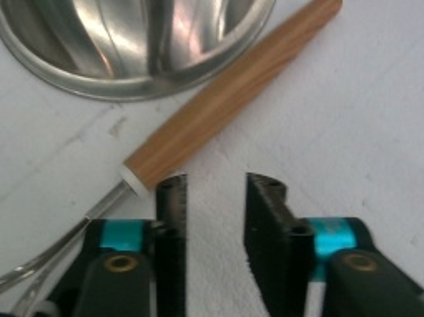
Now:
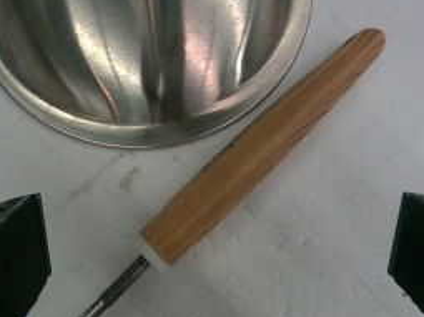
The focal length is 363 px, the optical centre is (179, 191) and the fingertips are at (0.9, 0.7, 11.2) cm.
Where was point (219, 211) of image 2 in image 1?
[192, 142]
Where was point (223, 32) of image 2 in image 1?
out of view
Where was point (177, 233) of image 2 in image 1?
[154, 157]
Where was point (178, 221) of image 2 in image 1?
[155, 148]
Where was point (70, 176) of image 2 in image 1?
[66, 126]
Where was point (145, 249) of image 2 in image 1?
[126, 174]
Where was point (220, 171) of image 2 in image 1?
[191, 108]
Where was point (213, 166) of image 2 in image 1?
[186, 105]
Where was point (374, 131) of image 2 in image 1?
[339, 82]
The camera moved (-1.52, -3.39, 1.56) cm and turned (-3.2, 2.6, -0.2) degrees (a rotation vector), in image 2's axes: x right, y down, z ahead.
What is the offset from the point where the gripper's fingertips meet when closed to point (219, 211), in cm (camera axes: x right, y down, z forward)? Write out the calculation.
Same point in image 1: (192, 142)
Lens distortion: small
With the camera's turn undone = (192, 142) rotated by (3.2, -2.6, 0.2) degrees = (176, 121)
Shift in y = 121 − 211 = -90 px
Pixels from centre = 121 − 191 = -70 px
Depth = (focal length × move down − pixels from centre × move ahead) ÷ shift = (363 × (-3.39) − (-70) × 1.56) ÷ (-90) = (-1230.57 − (-109.2)) ÷ (-90) = -1121.37 ÷ (-90) = 12.5 cm
Right of the camera = (x − centre x) × depth ÷ focal length = (219 − 179) × 12.5 ÷ 363 = 1.4 cm
Down from the camera = (y − centre y) × depth ÷ focal length = (211 − 191) × 12.5 ÷ 363 = 0.7 cm
From the fingertips = (right, down, depth) − fingertips = (1.4, 0.7, 12.5) − (0.9, 0.7, 11.2) = (0.5, 0.0, 1.3) cm
Between the fingers? maybe
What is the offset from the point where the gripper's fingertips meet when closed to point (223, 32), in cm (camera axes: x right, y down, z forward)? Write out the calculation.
Same point in image 1: out of view, so can't triangulate
Estimated depth ≈ 14.8 cm
Right of the camera = (x − centre x) × depth ÷ focal length = (223 − 179) × 14.8 ÷ 363 = 1.8 cm
Down from the camera = (y − centre y) × depth ÷ focal length = (32 − 191) × 14.8 ÷ 363 = -6.5 cm
From the fingertips = (right, down, depth) − fingertips = (1.8, -6.5, 14.8) − (0.9, 0.7, 11.2) = (0.9, -7.2, 3.6) cm
Between the fingers? no
